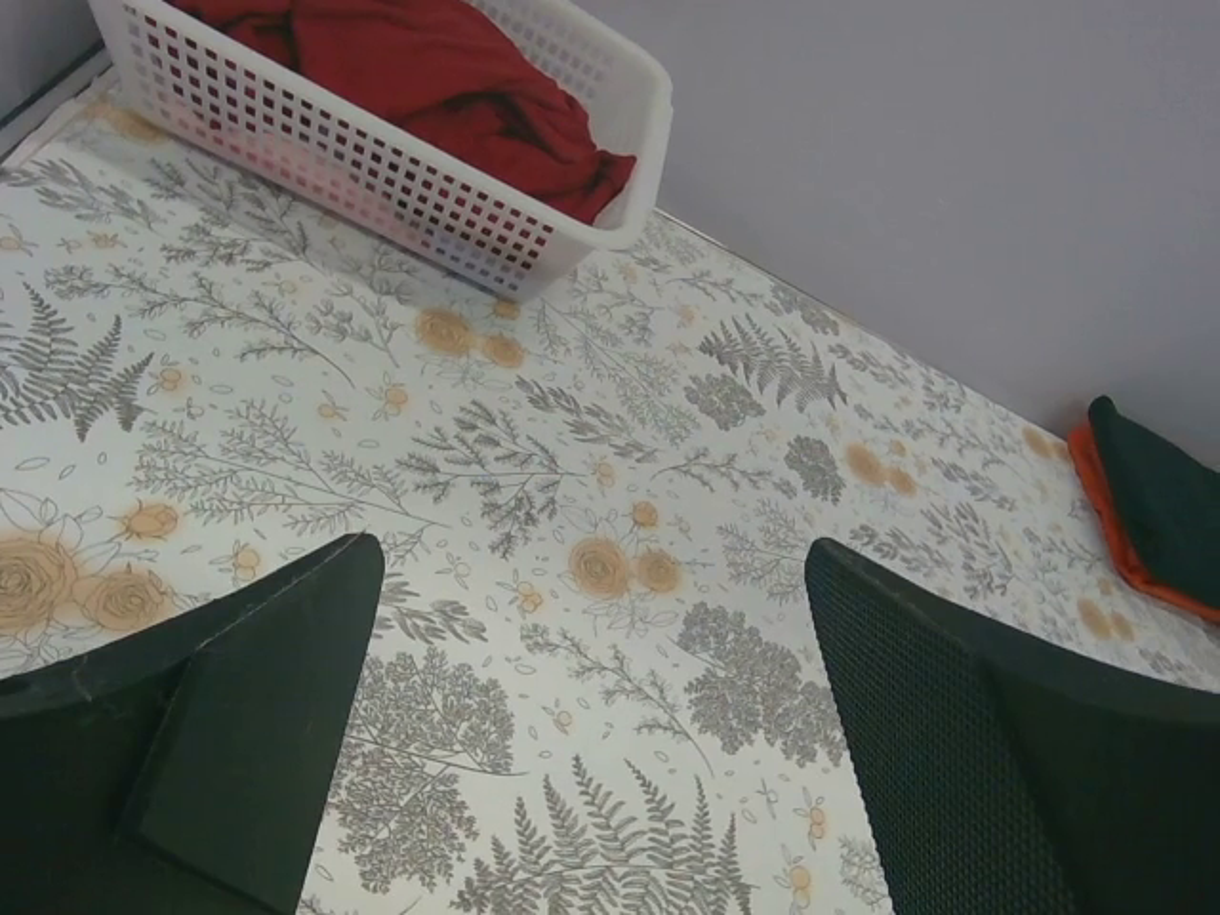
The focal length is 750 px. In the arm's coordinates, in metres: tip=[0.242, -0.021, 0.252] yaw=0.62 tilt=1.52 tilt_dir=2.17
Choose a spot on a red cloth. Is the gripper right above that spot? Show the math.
Red cloth: at (426, 65)
Where the gripper would land: (334, 796)
Offset right in the image: about -0.051 m, ignoring height (the point only appears right of the landing spot because of the viewpoint)
Offset up in the image: about 0.400 m
Image right, in the arm's axes = (cos(yaw), sin(yaw)) = (cos(0.62), sin(0.62)) = (0.814, 0.581)
Image up, in the arm's axes = (-sin(yaw), cos(yaw)) = (-0.581, 0.814)
Move = offset right * image right + offset up * image up = -0.051 * (0.814, 0.581) + 0.400 * (-0.581, 0.814) = (-0.274, 0.296) m
Goal = tip + move = (0.242, -0.021) + (-0.274, 0.296) = (-0.032, 0.275) m
Distance to move = sqrt((-0.274)^2 + 0.296^2) = 0.403 m
Lined up (within 0.02 m)? 0.403 >= 0.02, so no
